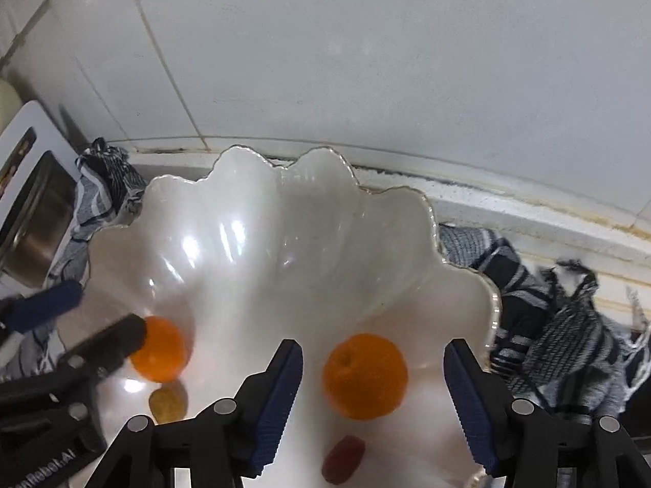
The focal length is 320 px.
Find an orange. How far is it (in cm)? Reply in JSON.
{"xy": [367, 371], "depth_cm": 14.8}
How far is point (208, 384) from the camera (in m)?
0.180
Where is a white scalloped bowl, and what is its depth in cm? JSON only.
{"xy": [253, 256], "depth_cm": 20.7}
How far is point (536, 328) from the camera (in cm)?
17.7
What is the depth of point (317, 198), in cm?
19.1
